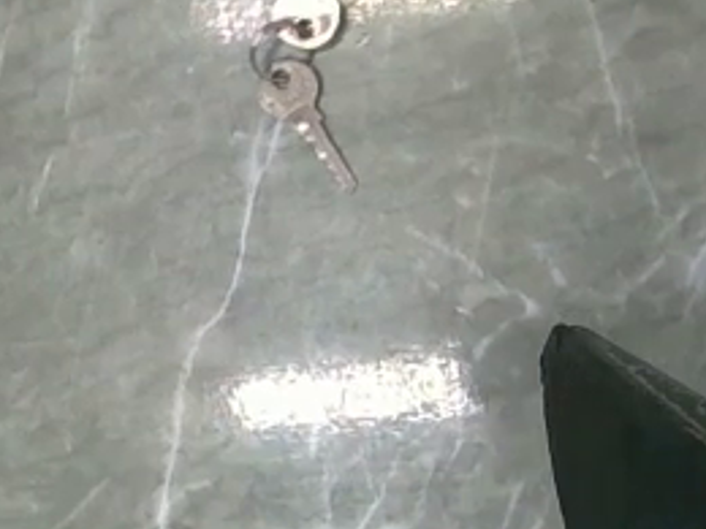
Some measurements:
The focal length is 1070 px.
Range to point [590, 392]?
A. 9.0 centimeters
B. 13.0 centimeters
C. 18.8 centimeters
B
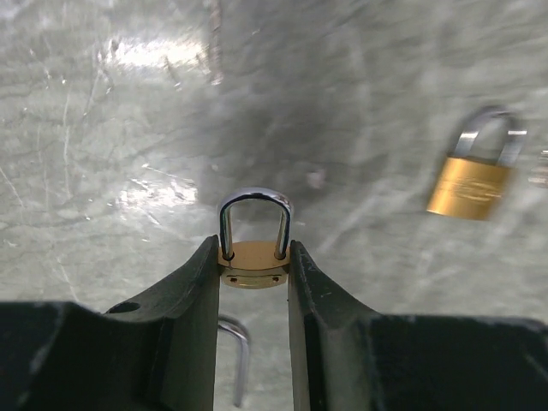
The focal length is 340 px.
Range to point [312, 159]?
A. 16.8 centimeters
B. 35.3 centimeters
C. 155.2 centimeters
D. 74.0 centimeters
A
